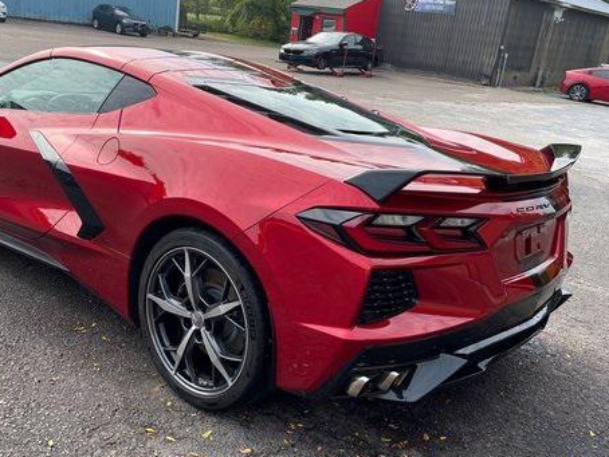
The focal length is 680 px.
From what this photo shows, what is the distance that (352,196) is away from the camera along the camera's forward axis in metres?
2.37

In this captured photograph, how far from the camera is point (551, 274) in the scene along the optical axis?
118 inches

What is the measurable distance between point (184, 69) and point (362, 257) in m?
1.59

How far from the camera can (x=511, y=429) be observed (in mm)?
3015

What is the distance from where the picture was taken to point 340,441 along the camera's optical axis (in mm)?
2767

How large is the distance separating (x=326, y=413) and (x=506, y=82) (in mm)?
29992

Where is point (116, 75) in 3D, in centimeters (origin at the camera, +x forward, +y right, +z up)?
(335, -95, 77)

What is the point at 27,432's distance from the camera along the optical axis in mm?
2576

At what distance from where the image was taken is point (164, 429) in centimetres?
270

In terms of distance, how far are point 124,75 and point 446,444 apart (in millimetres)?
2259

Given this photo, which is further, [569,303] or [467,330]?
[569,303]

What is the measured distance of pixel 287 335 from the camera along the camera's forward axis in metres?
2.49

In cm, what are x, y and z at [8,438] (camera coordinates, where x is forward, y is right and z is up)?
(253, -112, -80)

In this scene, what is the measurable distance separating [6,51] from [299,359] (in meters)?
19.1

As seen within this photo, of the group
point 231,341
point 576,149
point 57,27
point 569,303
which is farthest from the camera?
point 57,27

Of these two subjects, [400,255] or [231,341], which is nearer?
[400,255]

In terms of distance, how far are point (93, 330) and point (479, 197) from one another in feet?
6.67

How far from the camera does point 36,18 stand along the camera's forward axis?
37.1 m

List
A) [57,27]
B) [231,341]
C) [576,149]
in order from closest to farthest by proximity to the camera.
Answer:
[231,341] < [576,149] < [57,27]

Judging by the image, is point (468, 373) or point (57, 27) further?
point (57, 27)

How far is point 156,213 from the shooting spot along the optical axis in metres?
2.82

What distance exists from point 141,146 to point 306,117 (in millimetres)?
762

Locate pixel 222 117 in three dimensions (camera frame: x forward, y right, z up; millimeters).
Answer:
(2911, -357, 482)
